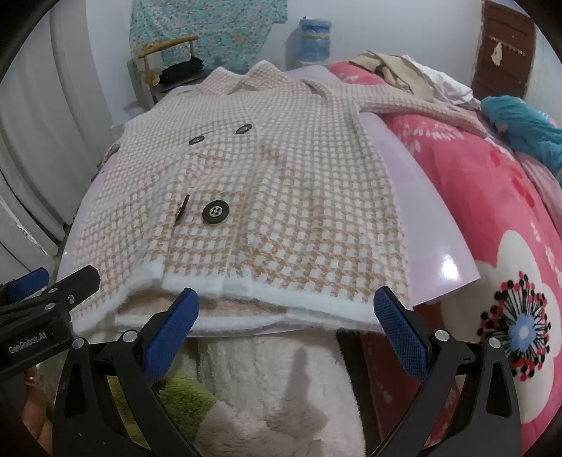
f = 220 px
please estimate depth for point (111, 182)
Write numbers in words.
=> Two hundred sixty-two millimetres
Determine the distance from point (111, 182) to point (285, 66). Write numbers in words.
=> One thousand eight hundred fifty millimetres
the camera and point (216, 176) less than 440 millimetres apart? (Y/N)
=> Y
